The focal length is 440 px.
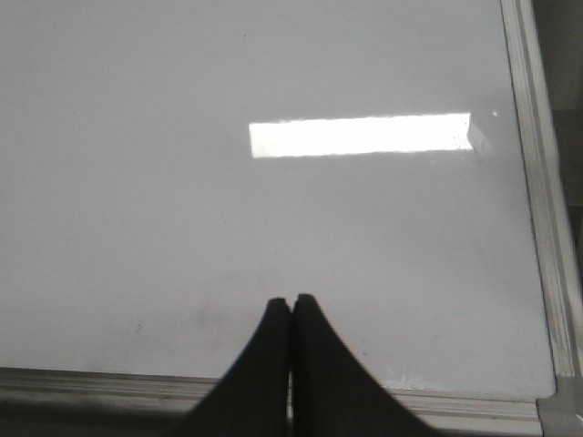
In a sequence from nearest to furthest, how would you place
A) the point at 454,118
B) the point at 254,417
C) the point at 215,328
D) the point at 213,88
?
the point at 254,417 → the point at 215,328 → the point at 454,118 → the point at 213,88

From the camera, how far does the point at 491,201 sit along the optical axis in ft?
0.859

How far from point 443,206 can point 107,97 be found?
237 millimetres

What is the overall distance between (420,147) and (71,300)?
0.231 meters

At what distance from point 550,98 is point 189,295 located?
0.252 metres

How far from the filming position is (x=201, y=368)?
0.247 metres

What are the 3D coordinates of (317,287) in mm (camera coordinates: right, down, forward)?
(13, 45, 255)

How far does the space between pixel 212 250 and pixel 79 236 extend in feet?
0.283

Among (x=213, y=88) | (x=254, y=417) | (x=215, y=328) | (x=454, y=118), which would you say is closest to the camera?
(x=254, y=417)

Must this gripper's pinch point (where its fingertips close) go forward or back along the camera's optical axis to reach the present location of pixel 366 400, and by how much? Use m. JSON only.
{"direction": "back", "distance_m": 0.047}

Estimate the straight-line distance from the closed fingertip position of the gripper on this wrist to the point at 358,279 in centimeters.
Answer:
14.2

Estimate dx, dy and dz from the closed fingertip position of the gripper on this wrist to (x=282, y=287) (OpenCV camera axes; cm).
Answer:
(-0.8, 1.3, 14.0)

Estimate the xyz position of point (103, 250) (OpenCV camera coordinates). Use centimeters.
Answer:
(-11.8, 2.6, 27.6)

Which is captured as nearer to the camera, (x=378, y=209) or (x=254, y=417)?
(x=254, y=417)

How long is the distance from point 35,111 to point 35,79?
0.090 ft

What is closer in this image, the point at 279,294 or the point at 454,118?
the point at 279,294

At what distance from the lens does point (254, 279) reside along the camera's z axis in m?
0.260

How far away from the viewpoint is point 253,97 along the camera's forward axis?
11.95 inches

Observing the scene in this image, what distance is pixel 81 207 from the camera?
0.288m

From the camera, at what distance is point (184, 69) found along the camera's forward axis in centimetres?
31.7

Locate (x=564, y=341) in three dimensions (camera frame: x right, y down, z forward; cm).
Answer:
(13.7, 6.8, 22.9)

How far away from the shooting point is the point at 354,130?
28.8cm

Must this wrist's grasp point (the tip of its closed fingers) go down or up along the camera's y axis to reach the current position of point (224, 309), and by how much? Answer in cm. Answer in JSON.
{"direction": "down", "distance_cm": 2.6}

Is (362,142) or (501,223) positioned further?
(362,142)

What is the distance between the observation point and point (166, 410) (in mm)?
238

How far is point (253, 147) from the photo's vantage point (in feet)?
0.954

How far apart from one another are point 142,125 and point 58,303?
12.5 cm
